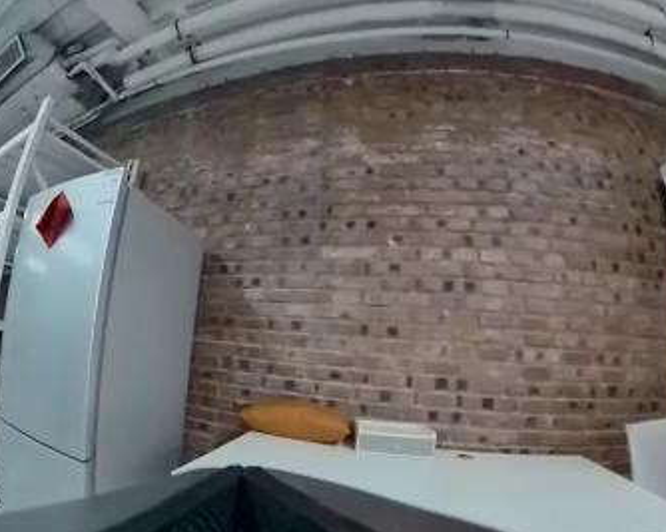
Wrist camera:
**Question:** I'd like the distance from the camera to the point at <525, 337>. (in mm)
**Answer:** 1077

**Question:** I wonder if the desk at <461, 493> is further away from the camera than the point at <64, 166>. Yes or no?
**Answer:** no

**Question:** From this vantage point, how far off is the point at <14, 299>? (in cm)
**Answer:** 64.3

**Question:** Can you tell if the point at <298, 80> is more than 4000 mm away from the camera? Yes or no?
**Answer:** no

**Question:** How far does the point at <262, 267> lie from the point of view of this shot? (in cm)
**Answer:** 124.8

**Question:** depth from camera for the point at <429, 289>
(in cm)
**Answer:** 115.9

